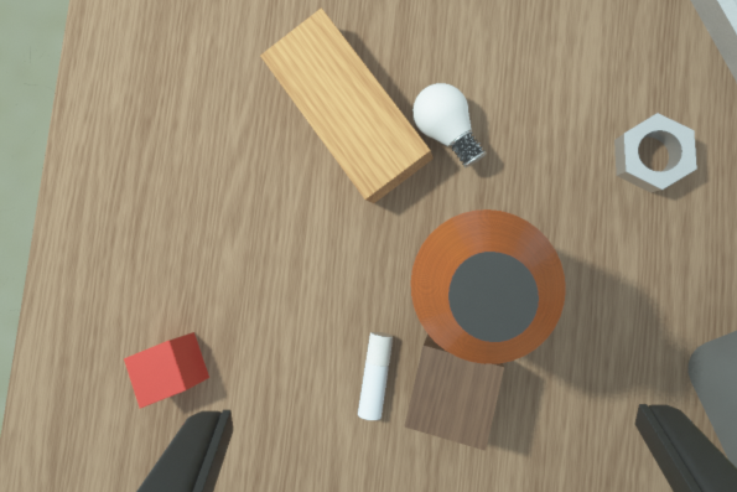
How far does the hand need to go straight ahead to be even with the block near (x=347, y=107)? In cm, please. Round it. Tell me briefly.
Still 24 centimeters.
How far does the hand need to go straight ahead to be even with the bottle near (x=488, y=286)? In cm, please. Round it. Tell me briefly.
Still 8 centimeters.
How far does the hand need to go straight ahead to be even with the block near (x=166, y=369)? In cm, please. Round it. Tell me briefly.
Still 19 centimeters.
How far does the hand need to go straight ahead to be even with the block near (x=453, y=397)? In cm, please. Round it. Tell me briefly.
Still 15 centimeters.
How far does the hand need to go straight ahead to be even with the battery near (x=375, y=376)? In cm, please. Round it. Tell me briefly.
Still 18 centimeters.
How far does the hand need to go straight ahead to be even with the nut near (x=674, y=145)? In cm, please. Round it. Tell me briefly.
Still 22 centimeters.
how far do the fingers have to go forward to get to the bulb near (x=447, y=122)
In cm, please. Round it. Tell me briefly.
Looks like 23 centimeters.
